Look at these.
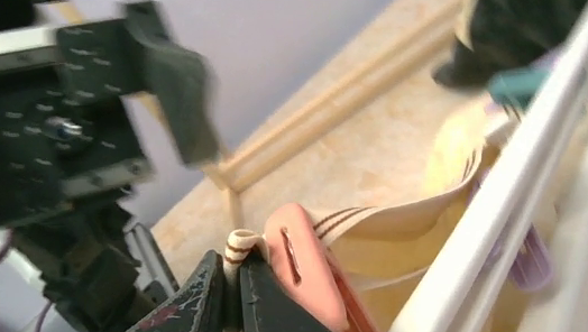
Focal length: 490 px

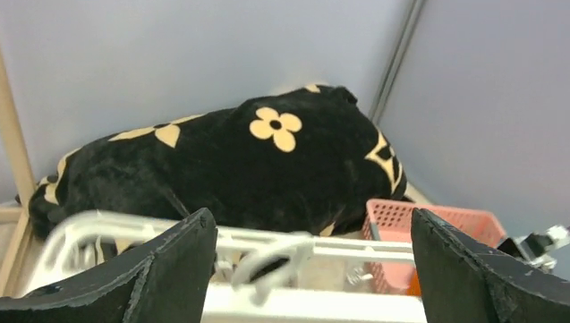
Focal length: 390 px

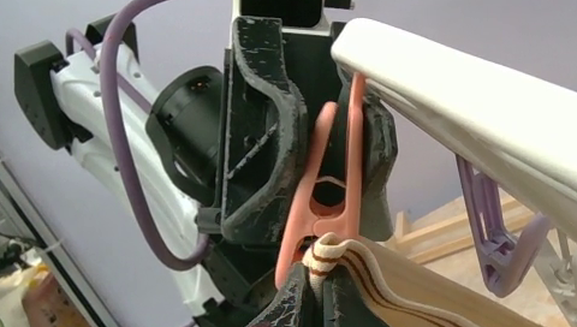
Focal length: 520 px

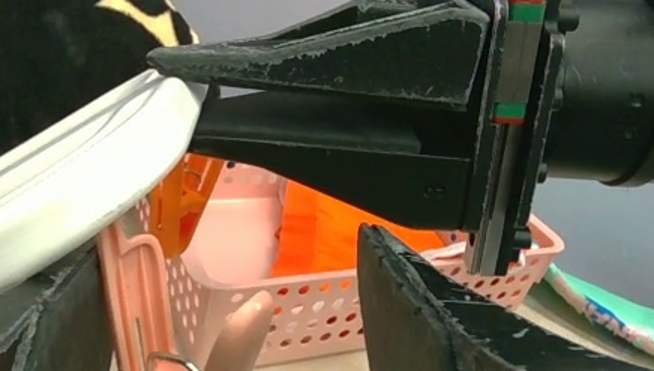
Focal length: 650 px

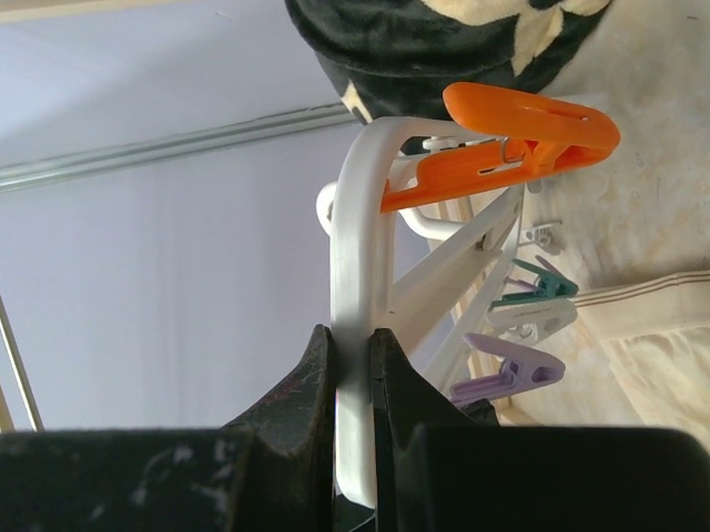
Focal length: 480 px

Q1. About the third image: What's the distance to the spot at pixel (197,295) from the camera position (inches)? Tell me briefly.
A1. The camera is 18.7 in from the spot at pixel (197,295).

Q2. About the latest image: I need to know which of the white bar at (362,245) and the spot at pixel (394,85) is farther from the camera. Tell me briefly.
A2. My answer is the spot at pixel (394,85).

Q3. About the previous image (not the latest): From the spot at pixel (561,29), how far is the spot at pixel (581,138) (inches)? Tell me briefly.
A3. ~1.3 in

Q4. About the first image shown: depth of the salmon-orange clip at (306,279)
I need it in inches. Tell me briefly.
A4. 4.6 in.

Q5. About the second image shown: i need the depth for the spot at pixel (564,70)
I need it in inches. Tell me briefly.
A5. The depth is 27.4 in.

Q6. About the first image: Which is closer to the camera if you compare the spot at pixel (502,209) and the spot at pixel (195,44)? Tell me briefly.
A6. The spot at pixel (502,209) is closer.

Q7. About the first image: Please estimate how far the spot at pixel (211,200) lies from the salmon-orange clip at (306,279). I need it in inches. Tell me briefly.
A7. I'd say 24.3 in.

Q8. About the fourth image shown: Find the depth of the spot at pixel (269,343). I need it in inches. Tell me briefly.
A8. The camera is 16.5 in from the spot at pixel (269,343).

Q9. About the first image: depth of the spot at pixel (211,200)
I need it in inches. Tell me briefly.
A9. Roughly 28.3 in from the viewpoint.

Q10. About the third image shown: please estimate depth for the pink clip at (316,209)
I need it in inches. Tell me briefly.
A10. Depth: 5.9 in.

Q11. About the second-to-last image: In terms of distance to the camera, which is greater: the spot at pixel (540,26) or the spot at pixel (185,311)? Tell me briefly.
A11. My answer is the spot at pixel (185,311).

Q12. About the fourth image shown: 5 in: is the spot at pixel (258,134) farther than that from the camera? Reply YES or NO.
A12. YES.

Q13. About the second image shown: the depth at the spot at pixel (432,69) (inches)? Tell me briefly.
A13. I'd estimate 37.2 in.

